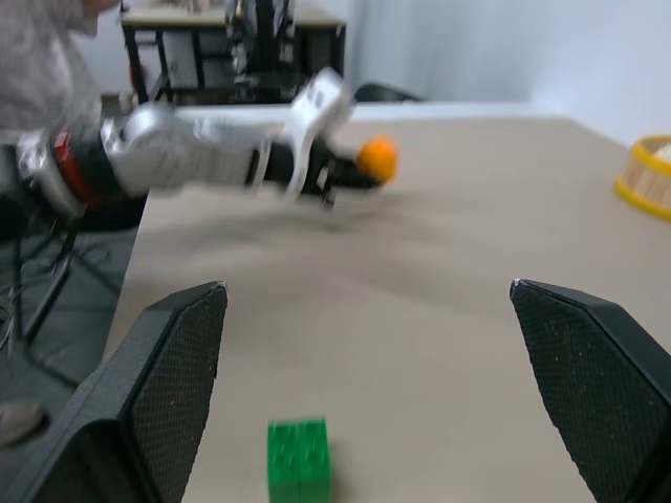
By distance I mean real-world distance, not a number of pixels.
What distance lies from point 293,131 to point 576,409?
1.194 feet

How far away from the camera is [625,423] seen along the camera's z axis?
6.4cm

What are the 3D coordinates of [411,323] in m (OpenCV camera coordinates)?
(0.064, 0.057, 0.324)

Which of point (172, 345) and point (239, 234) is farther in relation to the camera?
point (239, 234)

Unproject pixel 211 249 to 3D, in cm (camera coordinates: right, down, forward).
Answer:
(-11.3, -0.1, 39.6)

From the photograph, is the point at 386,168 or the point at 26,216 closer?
the point at 26,216

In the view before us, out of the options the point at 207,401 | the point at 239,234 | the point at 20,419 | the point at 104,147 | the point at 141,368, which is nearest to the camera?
the point at 141,368

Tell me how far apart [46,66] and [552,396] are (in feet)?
4.194

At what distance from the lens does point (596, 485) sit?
0.233 ft

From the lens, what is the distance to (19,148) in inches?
12.53

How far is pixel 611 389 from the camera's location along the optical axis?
6.7 centimetres

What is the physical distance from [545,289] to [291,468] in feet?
0.506

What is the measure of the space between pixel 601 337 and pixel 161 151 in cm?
33.1

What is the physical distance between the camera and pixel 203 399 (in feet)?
0.272

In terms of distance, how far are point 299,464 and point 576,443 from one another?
14.7 centimetres

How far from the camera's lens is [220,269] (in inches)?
14.62

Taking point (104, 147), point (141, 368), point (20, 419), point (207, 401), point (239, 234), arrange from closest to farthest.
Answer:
point (141, 368), point (207, 401), point (104, 147), point (239, 234), point (20, 419)

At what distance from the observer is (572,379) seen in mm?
78

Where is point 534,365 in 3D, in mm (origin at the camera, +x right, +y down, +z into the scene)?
(46, 26, 93)

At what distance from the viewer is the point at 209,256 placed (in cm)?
38.8

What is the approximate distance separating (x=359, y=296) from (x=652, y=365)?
0.289 metres

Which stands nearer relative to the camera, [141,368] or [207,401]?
[141,368]

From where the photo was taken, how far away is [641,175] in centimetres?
50.2
